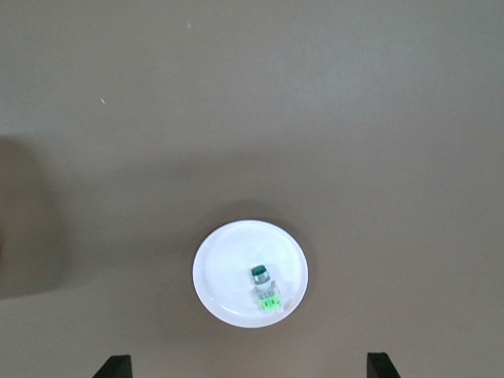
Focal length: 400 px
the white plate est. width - 0.187 m
